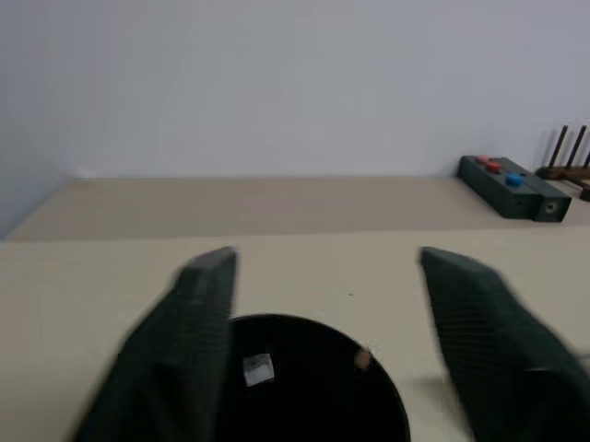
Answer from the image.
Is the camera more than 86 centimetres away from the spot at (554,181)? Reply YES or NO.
NO
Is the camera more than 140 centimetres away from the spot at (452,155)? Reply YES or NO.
NO
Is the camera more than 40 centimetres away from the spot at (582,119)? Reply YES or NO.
YES
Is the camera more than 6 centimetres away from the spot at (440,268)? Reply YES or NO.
YES
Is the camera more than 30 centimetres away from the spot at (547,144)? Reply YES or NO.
YES
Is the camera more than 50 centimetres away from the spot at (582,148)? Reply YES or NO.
YES
